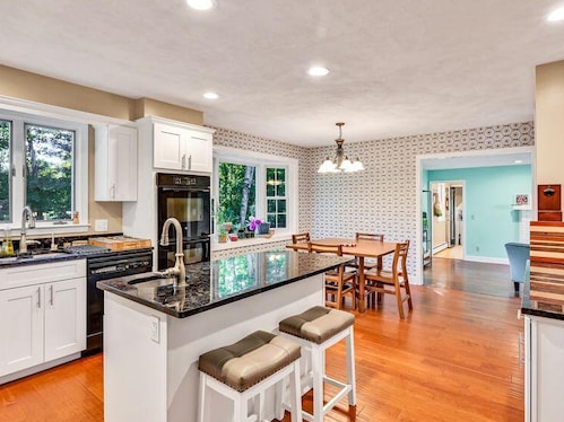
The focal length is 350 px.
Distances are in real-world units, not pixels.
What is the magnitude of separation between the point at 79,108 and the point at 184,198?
134 centimetres

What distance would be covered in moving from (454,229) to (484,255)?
2685 mm

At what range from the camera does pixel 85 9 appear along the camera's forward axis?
6.59 ft

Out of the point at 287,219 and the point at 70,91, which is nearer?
the point at 70,91

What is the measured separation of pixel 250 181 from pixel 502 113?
149 inches

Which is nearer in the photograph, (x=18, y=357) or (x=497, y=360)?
(x=18, y=357)

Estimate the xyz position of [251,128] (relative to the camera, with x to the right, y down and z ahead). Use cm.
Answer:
(-46, -125, 520)

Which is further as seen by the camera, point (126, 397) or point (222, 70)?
point (222, 70)

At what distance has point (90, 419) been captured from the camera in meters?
2.20

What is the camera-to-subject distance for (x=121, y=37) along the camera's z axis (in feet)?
7.77

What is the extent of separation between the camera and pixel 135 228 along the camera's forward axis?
371 cm

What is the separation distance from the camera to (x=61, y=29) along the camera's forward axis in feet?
7.37

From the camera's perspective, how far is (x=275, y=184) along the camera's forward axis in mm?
6547

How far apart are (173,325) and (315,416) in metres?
1.05

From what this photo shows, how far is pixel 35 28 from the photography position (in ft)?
7.31

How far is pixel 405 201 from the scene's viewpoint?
5897 mm

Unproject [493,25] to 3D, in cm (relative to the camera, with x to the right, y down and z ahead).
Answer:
(135, -119, 225)

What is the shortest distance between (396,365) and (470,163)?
5.90 meters

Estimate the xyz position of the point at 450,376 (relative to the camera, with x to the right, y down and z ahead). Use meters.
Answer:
(1.34, 1.32, 2.81)

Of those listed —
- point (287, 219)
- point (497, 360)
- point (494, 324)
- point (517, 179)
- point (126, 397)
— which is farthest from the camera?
point (517, 179)

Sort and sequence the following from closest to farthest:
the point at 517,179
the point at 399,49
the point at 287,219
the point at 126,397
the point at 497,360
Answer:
1. the point at 126,397
2. the point at 399,49
3. the point at 497,360
4. the point at 287,219
5. the point at 517,179

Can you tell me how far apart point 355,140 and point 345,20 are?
4131mm

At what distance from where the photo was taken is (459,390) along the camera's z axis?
8.50 ft
